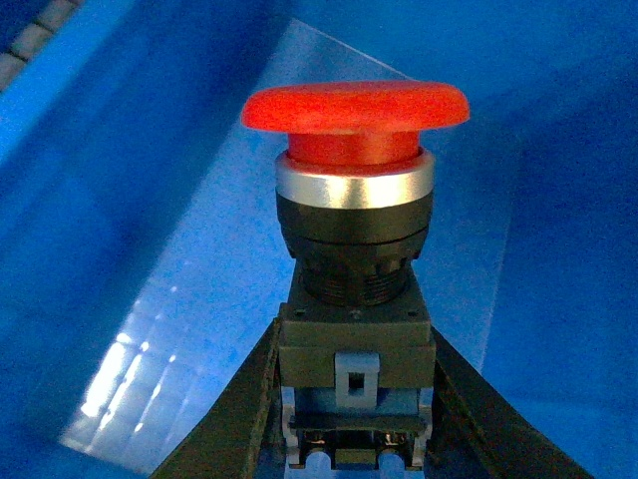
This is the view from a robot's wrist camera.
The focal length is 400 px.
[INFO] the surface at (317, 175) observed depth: 7 cm.
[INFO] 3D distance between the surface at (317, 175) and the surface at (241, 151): 27 cm.
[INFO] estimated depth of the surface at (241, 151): 33 cm.
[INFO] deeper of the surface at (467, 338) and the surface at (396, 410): The surface at (467, 338).
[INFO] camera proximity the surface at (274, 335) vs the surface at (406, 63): The surface at (274, 335).
